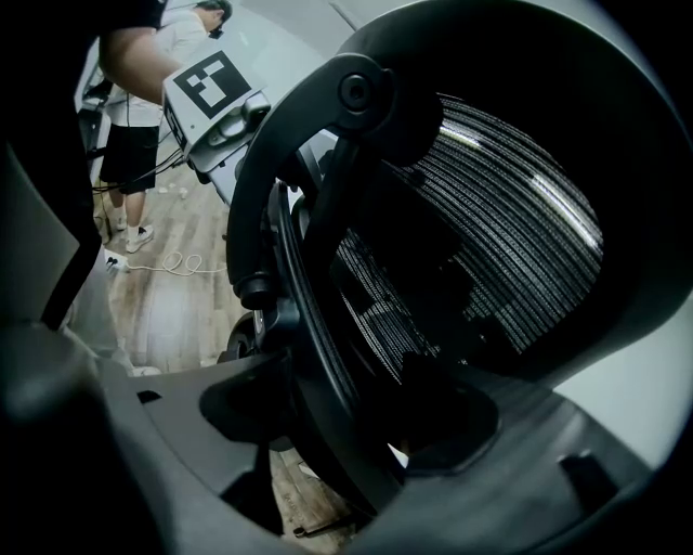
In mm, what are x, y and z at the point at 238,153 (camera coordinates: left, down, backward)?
(108, -121, -123)

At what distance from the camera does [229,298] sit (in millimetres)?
1029

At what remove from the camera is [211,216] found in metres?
1.35

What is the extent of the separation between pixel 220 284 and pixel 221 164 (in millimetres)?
1250

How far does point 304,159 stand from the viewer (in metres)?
0.17

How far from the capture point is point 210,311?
2.881ft

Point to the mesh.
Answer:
(476,249)

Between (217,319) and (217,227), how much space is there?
0.98 m

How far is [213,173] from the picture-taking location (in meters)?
0.12

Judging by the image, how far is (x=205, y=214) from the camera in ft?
4.29

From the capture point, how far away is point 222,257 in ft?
3.90

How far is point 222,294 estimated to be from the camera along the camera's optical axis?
100.9 cm

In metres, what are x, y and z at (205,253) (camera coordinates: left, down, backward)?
(1.163, -0.179, -1.087)
